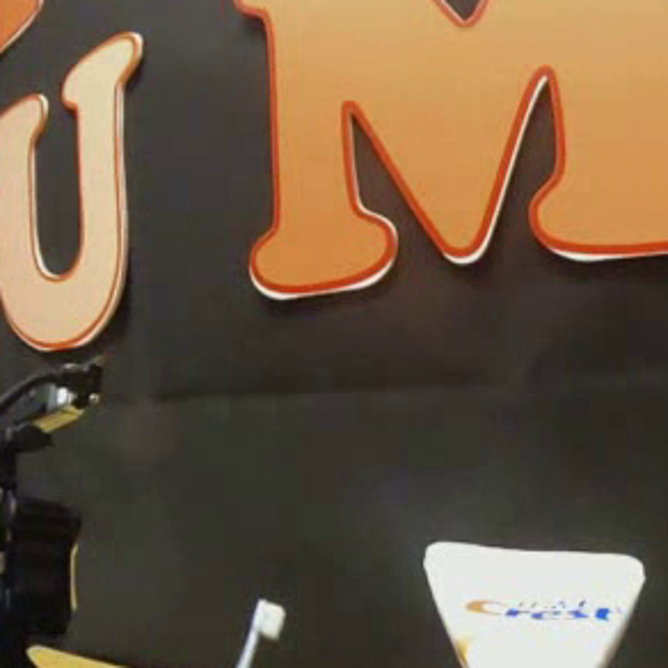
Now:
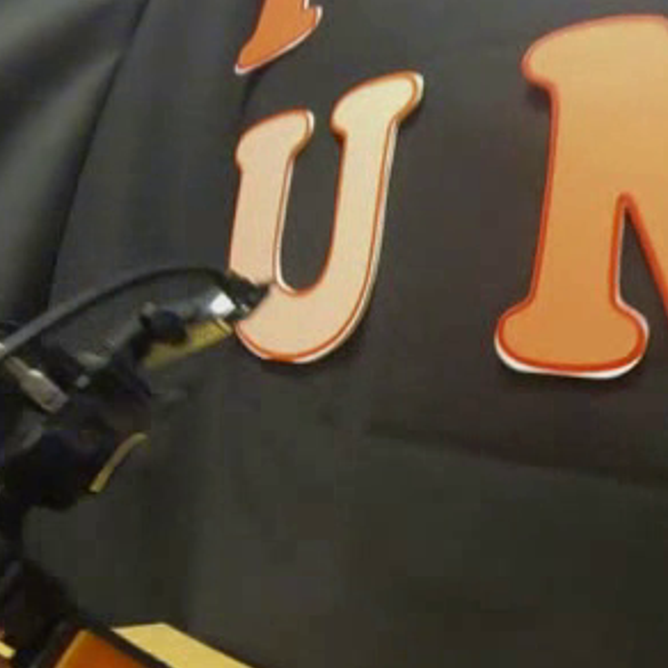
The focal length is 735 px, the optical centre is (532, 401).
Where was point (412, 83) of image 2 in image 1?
[132, 42]
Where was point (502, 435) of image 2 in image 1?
[283, 370]
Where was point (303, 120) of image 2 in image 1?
[37, 103]
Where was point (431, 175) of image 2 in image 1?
[161, 126]
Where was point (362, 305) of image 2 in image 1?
[121, 272]
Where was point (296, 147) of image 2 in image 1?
[34, 132]
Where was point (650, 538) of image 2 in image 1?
[451, 439]
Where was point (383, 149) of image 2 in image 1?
[113, 113]
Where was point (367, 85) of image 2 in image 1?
[90, 54]
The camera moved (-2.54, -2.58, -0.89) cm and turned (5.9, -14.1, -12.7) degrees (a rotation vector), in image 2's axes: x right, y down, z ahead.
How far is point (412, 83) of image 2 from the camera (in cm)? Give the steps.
In image 1: (132, 42)
Lens distortion: too large to triangulate
Depth ≈ 59.9 cm
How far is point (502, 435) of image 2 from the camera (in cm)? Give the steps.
In image 1: (283, 370)
Lens distortion: too large to triangulate
Depth ≈ 52.6 cm
